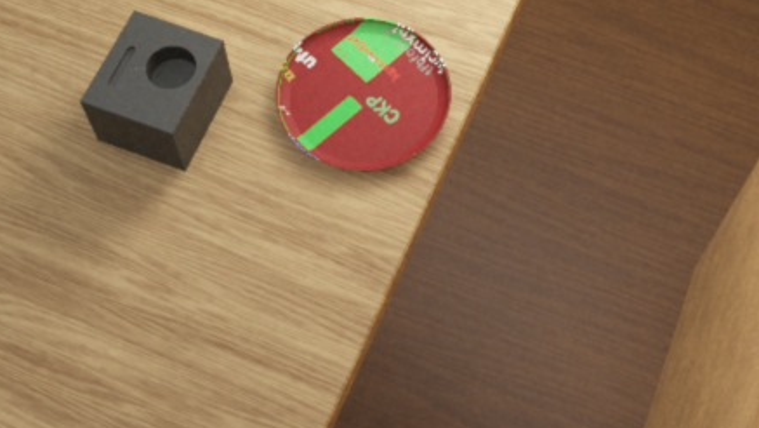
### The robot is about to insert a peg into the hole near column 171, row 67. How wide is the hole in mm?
39 mm

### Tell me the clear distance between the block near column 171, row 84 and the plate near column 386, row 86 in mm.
37 mm

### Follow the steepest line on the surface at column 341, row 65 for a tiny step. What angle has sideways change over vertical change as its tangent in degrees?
90 deg

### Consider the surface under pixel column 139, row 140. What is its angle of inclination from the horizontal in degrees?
90 deg

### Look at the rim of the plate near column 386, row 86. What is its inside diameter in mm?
142 mm

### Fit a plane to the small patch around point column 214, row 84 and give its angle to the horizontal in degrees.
90 deg

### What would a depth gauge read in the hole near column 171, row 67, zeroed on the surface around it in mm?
20 mm

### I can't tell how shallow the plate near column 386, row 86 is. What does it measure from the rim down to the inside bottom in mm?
8 mm

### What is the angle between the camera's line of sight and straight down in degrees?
24 deg

